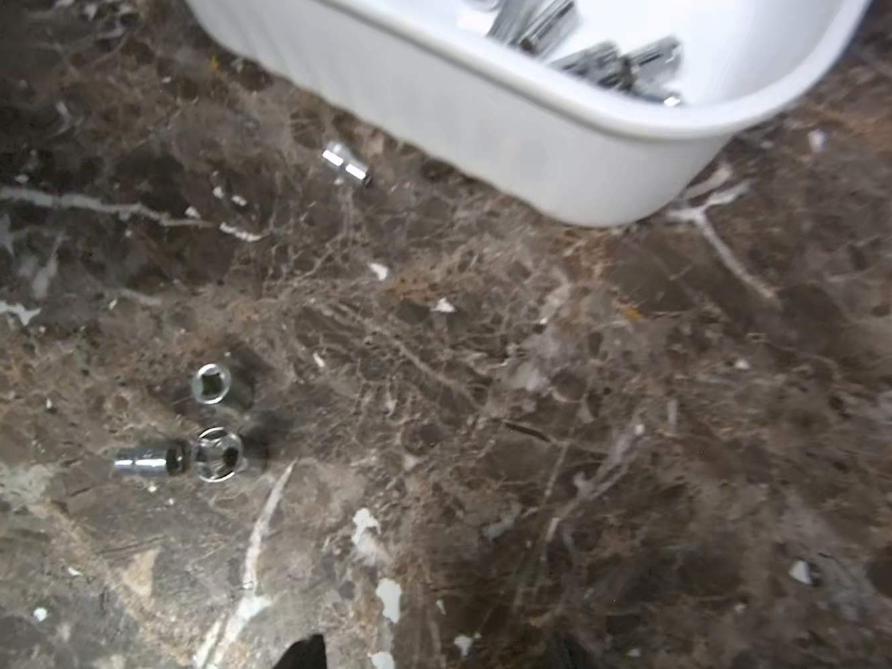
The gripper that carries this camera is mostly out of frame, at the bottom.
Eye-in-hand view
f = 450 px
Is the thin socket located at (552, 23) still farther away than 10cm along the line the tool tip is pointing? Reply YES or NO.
YES
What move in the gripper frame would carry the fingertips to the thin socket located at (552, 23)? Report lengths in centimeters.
right: 4.8, then up: 13.3, then forward: 16.4
